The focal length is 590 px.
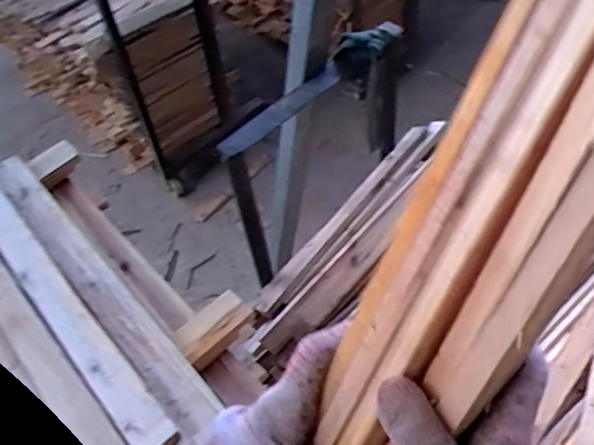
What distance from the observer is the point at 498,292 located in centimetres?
28.0

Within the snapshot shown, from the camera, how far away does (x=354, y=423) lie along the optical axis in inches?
13.24

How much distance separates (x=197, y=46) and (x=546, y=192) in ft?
6.55

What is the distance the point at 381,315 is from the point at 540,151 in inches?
4.72

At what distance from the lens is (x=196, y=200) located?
7.900 ft

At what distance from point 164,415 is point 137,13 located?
65.97 inches

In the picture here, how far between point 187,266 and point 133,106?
636 millimetres

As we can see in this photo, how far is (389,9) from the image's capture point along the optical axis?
2.51m

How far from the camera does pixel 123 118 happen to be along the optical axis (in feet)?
6.98

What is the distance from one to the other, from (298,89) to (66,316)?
0.46 meters

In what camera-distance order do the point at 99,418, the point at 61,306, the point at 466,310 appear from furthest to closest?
the point at 61,306
the point at 99,418
the point at 466,310

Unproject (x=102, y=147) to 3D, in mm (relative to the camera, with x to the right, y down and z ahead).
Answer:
(-761, -294, 2312)

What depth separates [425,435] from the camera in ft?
0.97

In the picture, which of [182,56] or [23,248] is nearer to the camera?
[23,248]

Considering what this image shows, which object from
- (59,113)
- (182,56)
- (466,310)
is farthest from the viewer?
(59,113)

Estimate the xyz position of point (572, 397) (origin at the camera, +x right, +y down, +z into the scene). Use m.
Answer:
(0.391, 0.248, 0.826)

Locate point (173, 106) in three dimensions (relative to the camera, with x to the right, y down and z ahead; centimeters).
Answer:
(-45.8, -42.9, 218.1)

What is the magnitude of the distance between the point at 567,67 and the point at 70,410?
1.668 ft

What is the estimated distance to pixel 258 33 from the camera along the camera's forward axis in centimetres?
272.4

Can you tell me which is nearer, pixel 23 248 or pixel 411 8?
pixel 23 248

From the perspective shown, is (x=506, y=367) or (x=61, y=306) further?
(x=61, y=306)

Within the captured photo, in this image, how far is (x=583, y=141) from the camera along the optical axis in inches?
9.70

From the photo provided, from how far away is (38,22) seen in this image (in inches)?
79.83
